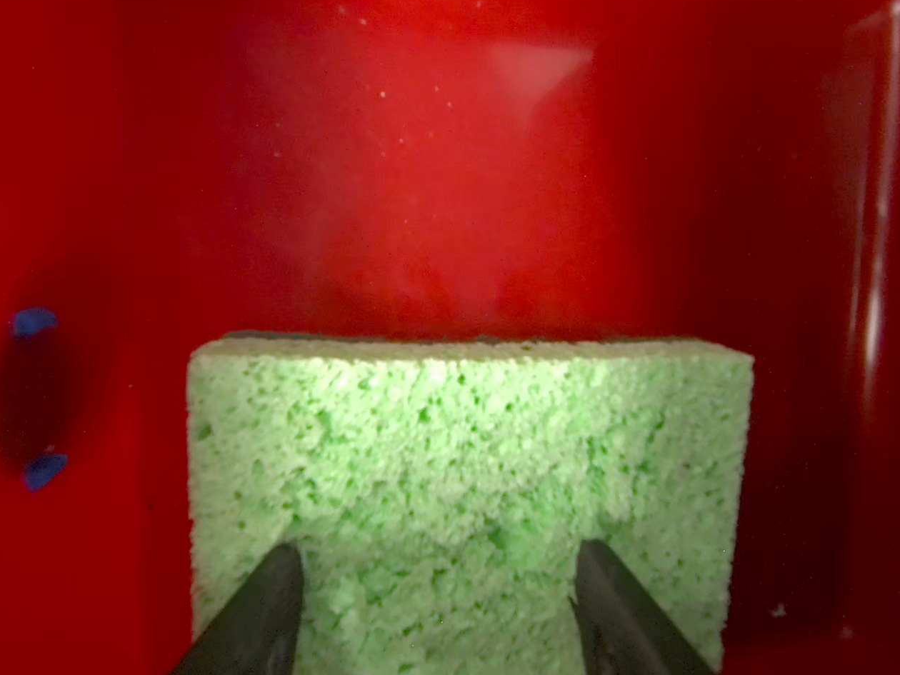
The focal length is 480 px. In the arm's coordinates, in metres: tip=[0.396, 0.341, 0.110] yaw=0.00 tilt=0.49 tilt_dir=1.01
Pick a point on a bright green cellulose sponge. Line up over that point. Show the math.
Bright green cellulose sponge: pixel (437, 466)
Where the gripper would land: (444, 564)
Gap right in the picture ≈ -0.003 m
Gap up in the picture ≈ 0.021 m
Picture right, in the arm's axes = (cos(yaw), sin(yaw)) = (cos(0.00), sin(0.00)) = (1.000, 0.000)
Picture up, in the arm's axes = (-sin(yaw), cos(yaw)) = (0.000, 1.000)
Move = gap right * picture right + gap up * picture up = -0.003 * (1.000, 0.000) + 0.021 * (0.000, 1.000) = (-0.003, 0.021) m
Target = tip + move = (0.396, 0.341) + (-0.003, 0.021) = (0.393, 0.362) m
Distance to move = sqrt((-0.003)^2 + 0.021^2) = 0.021 m
Lined up before moving (within 0.02 m)? 0.021 >= 0.02, so no
